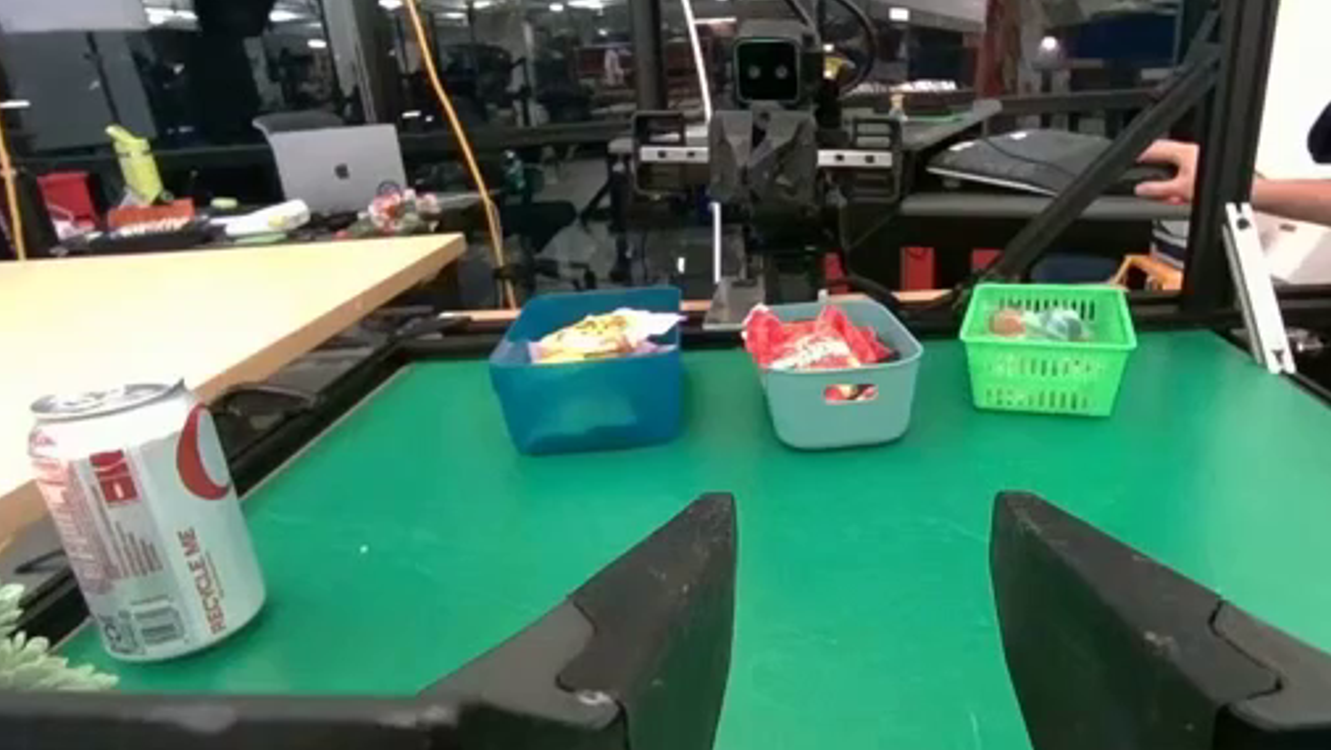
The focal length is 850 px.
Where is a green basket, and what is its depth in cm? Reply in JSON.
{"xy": [1029, 375], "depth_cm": 57.6}
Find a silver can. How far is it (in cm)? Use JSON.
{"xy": [124, 446], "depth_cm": 34.5}
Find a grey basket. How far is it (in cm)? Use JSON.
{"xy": [819, 425], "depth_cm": 54.0}
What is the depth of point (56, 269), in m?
1.152
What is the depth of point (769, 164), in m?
0.533
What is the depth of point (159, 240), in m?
1.785
